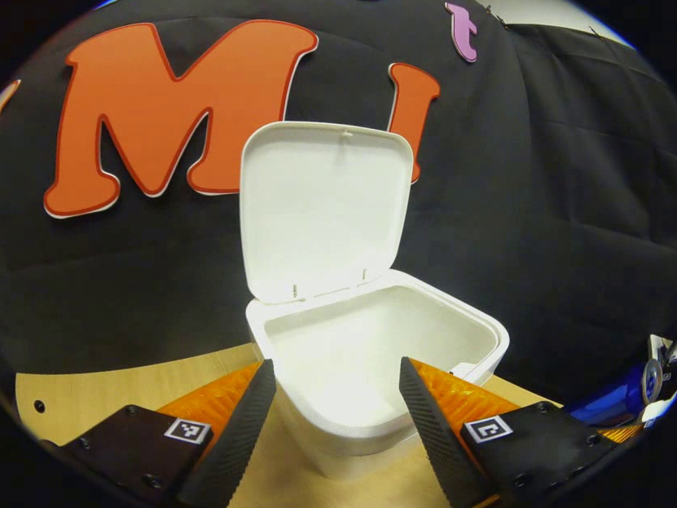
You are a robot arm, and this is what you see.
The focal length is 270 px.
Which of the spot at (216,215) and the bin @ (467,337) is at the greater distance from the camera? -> the spot at (216,215)
